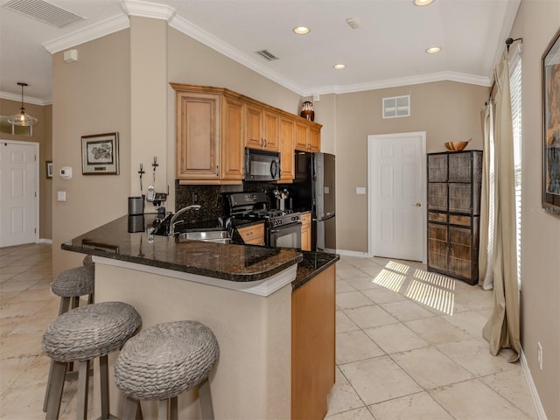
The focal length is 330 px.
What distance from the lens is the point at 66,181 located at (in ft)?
12.8

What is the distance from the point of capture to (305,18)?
135 inches

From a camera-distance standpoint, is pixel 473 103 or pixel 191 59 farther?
pixel 473 103

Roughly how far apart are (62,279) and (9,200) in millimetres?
6024

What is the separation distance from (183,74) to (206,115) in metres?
0.55

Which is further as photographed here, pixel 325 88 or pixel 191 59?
pixel 325 88

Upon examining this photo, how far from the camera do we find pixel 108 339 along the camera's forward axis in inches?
54.4

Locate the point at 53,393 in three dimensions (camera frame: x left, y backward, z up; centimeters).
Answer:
(102, -150, -82)

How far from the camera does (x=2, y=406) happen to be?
200 cm

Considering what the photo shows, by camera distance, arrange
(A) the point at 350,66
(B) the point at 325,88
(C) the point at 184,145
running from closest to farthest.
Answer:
(C) the point at 184,145 < (A) the point at 350,66 < (B) the point at 325,88

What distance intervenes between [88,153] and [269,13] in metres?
2.42

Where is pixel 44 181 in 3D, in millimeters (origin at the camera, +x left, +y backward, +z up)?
(4913, -6949, 592)

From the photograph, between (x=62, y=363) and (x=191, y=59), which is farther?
(x=191, y=59)

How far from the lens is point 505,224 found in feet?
8.02

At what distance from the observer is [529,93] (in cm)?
221

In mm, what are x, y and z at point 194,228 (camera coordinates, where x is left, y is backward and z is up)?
(800, -3127, -176)

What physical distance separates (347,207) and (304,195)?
1.14m

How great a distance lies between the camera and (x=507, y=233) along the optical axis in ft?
7.97

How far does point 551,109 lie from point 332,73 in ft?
12.5

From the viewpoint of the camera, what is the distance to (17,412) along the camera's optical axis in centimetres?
194

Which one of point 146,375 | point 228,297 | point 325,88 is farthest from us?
point 325,88

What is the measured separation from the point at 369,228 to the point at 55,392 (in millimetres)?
5022

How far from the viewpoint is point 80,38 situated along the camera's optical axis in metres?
3.68
